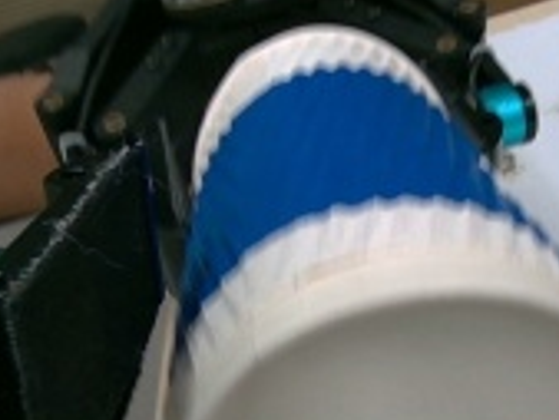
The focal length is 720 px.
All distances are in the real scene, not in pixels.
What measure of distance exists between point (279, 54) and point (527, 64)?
13.71 inches

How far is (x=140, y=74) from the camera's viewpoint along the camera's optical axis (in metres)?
0.188

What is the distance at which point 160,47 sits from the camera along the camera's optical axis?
0.196 meters

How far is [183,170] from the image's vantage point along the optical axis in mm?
167

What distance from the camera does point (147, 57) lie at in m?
0.194

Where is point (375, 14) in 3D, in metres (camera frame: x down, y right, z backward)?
(-0.052, 0.026, -0.192)

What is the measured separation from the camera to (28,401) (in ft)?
0.240

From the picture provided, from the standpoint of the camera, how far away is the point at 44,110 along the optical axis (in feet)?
0.614

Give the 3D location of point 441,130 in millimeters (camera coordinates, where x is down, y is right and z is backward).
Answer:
(-13, 27, -118)

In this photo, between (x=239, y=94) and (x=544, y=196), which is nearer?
(x=239, y=94)

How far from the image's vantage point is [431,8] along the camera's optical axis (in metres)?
0.191

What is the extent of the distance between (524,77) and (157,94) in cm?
32.4

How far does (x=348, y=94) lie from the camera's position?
0.127m

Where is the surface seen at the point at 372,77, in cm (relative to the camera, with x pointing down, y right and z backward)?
(-2.5, 1.8, -13.6)

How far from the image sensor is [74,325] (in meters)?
0.082

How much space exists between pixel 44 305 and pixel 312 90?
0.069 meters

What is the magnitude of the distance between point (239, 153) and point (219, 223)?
1.8cm

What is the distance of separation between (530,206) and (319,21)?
0.173 meters

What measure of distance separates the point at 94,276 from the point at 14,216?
360mm
